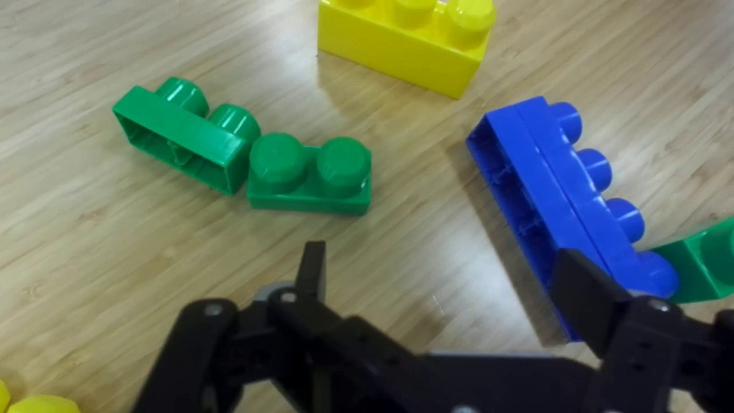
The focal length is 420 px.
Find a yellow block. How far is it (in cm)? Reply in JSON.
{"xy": [416, 39], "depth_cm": 22.7}
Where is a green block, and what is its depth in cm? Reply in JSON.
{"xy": [202, 145], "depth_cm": 19.7}
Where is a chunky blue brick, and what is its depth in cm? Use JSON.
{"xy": [546, 227], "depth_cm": 20.5}
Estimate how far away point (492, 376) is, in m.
0.09
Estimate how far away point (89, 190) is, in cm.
21.5
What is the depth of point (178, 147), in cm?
20.4
